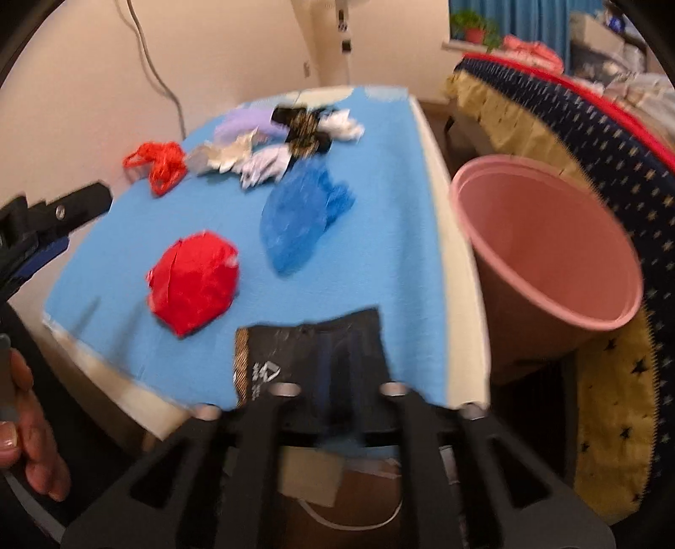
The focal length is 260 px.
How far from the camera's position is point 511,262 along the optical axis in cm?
35.7

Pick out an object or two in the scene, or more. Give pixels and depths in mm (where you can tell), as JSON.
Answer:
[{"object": "pink bin", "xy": [544, 249], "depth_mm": 294}, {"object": "black foil packet", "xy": [304, 351]}]

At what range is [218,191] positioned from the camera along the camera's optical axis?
0.267 m

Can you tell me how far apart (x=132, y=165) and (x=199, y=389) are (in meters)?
0.395

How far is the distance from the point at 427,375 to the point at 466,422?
2.33 inches

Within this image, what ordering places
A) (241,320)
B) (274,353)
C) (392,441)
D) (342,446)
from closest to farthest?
1. (392,441)
2. (342,446)
3. (274,353)
4. (241,320)

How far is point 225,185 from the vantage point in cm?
27.5

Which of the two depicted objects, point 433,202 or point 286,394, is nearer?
point 286,394

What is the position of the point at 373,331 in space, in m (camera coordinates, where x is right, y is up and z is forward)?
(0.020, -0.030, 0.140)

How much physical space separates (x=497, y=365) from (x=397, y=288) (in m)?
0.219

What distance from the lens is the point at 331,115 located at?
13.09 inches

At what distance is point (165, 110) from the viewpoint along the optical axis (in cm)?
34.6

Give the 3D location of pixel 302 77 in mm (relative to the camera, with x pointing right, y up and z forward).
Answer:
(-169, 985, 991)

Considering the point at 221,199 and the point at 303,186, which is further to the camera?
the point at 221,199

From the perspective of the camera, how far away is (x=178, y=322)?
145 millimetres

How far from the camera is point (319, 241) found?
0.192 meters

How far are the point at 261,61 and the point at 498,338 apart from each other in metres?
0.989

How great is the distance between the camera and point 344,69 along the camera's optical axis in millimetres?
1174
